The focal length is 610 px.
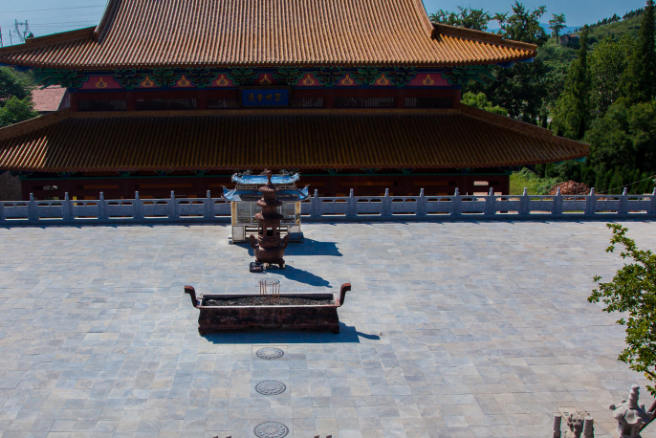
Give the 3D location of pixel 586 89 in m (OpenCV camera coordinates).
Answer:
(20.15, -10.14, 50.16)

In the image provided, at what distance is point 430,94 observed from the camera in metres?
26.2

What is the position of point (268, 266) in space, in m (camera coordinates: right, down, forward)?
(-1.73, 1.36, 17.42)

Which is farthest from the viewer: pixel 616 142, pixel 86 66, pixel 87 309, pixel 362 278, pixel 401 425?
pixel 616 142

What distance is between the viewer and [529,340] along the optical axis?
13532 millimetres

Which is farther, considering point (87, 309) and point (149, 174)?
point (149, 174)

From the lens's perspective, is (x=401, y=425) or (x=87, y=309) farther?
(x=87, y=309)

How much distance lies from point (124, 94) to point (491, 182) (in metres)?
15.6

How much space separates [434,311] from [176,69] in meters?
15.5

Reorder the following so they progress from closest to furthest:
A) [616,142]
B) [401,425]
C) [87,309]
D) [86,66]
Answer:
[401,425]
[87,309]
[86,66]
[616,142]

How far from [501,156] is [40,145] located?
699 inches

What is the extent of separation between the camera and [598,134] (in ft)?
129

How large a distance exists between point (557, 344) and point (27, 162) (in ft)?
62.4

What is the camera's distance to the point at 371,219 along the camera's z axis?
22.9 meters

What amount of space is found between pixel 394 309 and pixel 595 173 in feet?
90.9

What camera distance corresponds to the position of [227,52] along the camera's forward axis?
957 inches

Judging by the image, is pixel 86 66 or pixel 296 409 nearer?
pixel 296 409

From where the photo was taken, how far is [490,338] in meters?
13.6

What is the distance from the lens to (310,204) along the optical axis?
2296 cm

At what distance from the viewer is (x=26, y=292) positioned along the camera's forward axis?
602 inches

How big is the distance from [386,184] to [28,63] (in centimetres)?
1468

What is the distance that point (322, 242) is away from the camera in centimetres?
2021

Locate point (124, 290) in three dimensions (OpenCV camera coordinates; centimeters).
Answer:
(-534, 187, 1559)
